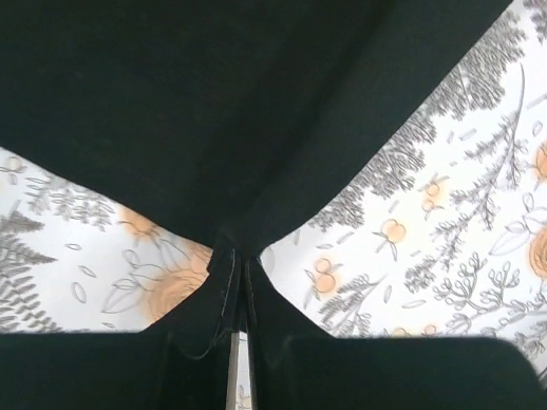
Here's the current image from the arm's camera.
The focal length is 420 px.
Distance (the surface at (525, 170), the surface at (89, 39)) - 233 millimetres
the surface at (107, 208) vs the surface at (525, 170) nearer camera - The surface at (107, 208)
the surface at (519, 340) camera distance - 269 millimetres
